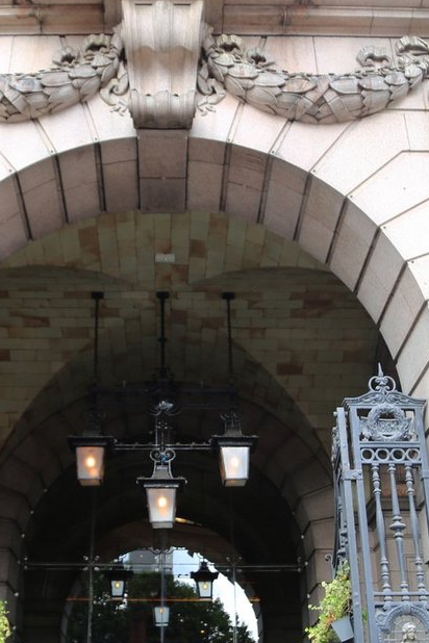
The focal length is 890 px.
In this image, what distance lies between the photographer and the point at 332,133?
8502 mm

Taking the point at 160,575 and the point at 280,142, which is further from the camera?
the point at 160,575

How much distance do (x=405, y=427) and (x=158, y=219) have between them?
5134 millimetres

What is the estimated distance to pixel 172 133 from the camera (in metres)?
8.36

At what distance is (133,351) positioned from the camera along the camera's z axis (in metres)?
14.0

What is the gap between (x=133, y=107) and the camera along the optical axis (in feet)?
27.0

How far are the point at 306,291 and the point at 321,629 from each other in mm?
6060

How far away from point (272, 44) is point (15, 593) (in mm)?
9088

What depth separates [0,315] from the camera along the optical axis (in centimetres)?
1282

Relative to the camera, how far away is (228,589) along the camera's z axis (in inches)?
593

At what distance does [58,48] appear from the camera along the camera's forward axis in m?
8.76

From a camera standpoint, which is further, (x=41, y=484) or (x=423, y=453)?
(x=41, y=484)

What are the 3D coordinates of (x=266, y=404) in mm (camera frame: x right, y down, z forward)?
(826, 1344, 14378)

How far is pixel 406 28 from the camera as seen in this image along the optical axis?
8957 mm

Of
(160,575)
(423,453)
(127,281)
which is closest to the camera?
(423,453)

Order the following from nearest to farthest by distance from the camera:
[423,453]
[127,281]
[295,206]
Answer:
[423,453] → [295,206] → [127,281]

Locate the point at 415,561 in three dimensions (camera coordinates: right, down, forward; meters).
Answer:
(1.53, 1.83, 6.78)

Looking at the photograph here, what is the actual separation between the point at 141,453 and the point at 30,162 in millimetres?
8858

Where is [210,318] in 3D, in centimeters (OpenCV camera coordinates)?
(-6, -3, 1345)

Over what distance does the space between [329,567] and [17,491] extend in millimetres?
4913

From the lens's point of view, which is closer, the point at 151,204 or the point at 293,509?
the point at 151,204

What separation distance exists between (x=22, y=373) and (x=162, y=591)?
4394 millimetres

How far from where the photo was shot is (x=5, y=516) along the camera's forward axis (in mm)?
13426
